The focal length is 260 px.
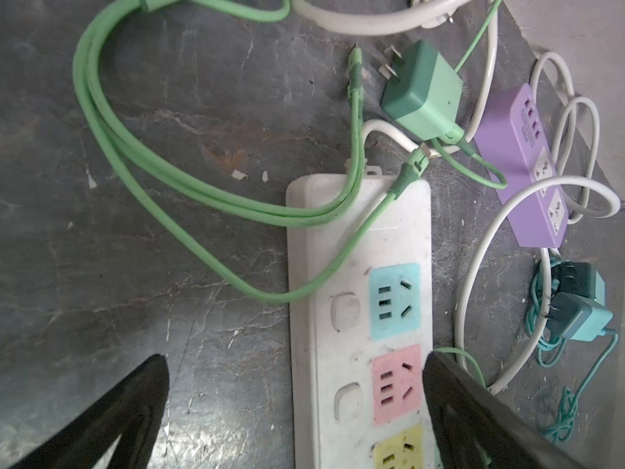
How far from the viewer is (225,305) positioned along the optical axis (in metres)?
0.127

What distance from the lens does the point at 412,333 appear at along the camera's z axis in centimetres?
14.9

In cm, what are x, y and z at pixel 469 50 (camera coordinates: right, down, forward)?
(13.6, -15.1, 23.1)

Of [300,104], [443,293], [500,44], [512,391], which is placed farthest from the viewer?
[512,391]

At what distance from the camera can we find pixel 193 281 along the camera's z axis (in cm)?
11.8

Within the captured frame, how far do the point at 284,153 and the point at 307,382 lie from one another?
109mm

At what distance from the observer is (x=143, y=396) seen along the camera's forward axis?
0.080 meters

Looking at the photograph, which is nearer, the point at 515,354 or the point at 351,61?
the point at 351,61

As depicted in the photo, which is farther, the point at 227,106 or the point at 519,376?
the point at 519,376

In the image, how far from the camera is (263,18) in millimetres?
130

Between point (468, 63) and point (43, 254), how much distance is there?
32.0 cm

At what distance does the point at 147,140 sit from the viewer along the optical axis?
0.105 metres

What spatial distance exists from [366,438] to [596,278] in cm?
35.8

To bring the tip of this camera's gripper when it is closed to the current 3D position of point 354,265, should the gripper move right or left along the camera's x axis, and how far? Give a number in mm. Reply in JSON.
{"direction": "right", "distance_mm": 26}

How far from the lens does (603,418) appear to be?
51.2 centimetres

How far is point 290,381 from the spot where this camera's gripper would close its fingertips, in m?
0.061

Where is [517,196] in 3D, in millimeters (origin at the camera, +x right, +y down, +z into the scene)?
(168, -30, 226)

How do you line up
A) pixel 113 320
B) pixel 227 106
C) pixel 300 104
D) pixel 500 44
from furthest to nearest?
pixel 500 44, pixel 300 104, pixel 227 106, pixel 113 320

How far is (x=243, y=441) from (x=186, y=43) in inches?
7.14

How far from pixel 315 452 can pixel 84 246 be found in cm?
13.0

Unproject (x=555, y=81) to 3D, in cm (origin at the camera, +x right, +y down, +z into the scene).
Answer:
(31.7, -18.8, 35.5)

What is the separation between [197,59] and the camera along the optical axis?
0.375 feet

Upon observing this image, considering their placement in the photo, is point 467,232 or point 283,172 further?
point 467,232

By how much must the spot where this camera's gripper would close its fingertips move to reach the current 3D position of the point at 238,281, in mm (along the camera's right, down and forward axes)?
(-29, -26, 29)

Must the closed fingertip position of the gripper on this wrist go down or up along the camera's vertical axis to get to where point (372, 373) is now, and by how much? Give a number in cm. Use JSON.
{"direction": "down", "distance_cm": 1.8}

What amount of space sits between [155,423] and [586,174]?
60.3cm

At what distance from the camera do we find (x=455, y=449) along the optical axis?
0.084 meters
